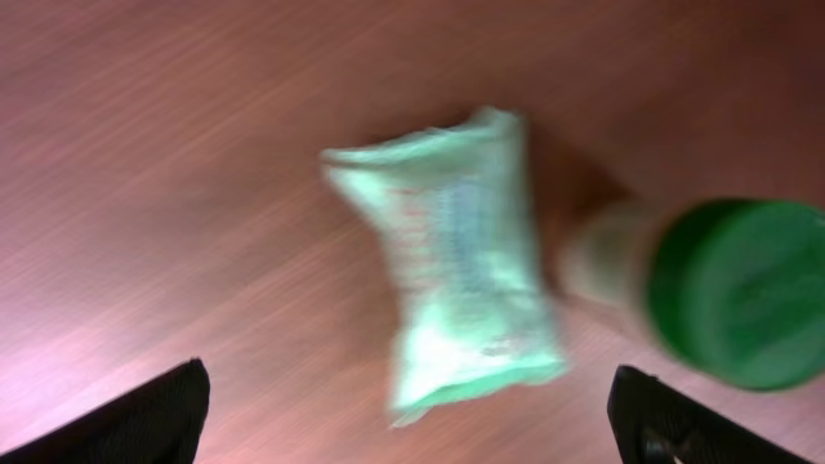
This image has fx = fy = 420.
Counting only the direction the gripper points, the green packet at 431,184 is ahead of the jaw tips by 4.9 in.
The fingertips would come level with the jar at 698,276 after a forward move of 1.9 in.
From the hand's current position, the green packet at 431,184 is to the right.
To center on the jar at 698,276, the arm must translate right.
